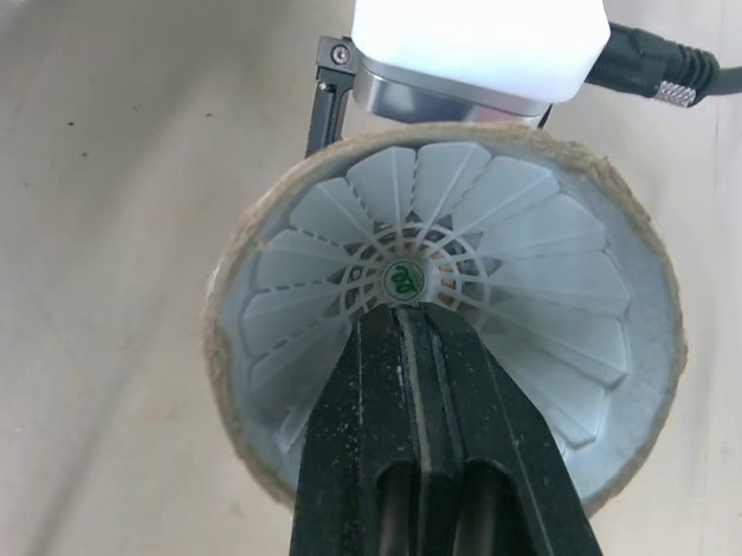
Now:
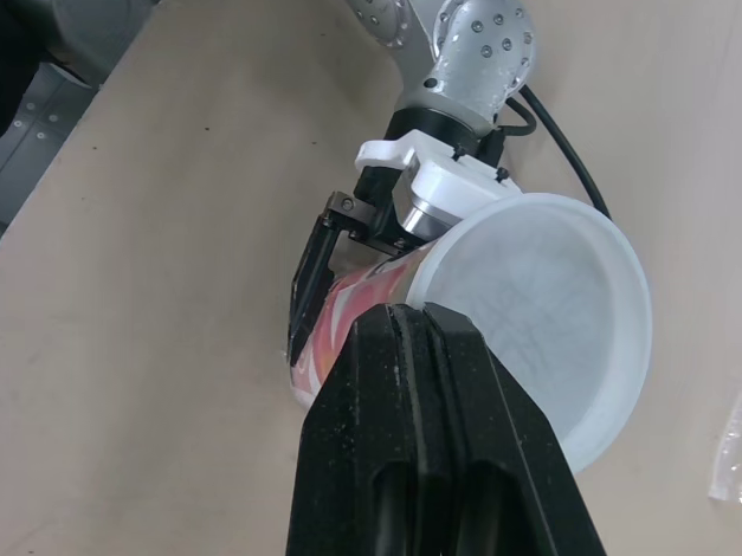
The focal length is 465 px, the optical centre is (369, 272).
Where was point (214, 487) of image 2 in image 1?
out of view
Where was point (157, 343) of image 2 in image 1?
[39, 414]
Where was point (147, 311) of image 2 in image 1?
[20, 377]
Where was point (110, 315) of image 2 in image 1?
out of view
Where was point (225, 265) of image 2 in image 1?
[111, 301]
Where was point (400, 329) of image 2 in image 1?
on the gripper
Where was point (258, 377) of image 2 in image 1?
[175, 432]
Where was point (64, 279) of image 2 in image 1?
out of view
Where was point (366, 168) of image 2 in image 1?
moved
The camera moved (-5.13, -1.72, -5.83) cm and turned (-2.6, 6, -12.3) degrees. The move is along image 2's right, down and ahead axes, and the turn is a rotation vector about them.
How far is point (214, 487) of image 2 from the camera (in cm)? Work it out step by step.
Match in image 1: out of view, so can't triangulate
Depth ≈ 22.2 cm
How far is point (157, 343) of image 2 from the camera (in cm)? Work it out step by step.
Match in image 1: (39, 414)
Lens distortion: small
Corrected for the turn = (39, 414) rotated by (2.6, -6, 12.3) degrees = (-59, 319)
Disparity in x = -59 - 157 = -216 px
Pixels from centre = -59 - 369 = -428 px
Depth = (focal length × move right - pixels from centre × move ahead) / disparity = (465 × (-5.13) - (-428) × (-5.83)) / (-216) = (-2385.45 - 2495.24) / (-216) = -4880.69 / (-216) = 22.6 cm
